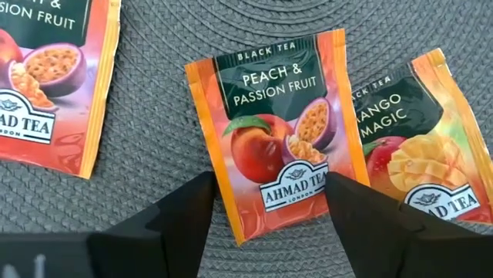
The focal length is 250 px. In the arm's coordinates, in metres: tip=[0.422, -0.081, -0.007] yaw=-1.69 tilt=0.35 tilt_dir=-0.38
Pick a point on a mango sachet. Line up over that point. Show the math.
Mango sachet: at (416, 165)
Where the gripper would land: (271, 184)
Offset right in the picture ≈ 0.056 m
Offset up in the picture ≈ 0.010 m
Picture right, in the arm's axes = (cos(yaw), sin(yaw)) = (cos(-1.69), sin(-1.69)) = (-0.119, -0.993)
Picture up, in the arm's axes = (-sin(yaw), cos(yaw)) = (0.993, -0.119)
Move = offset right · picture right + offset up · picture up = 0.056 · (-0.119, -0.993) + 0.010 · (0.993, -0.119) = (0.003, -0.057) m
New position = tip + move = (0.422, -0.081) + (0.003, -0.057) = (0.425, -0.138) m
Distance to move = √(0.003² + (-0.057)²) = 0.057 m
Lined up to begin with (within 0.02 m)? 0.057 ≥ 0.02, so no
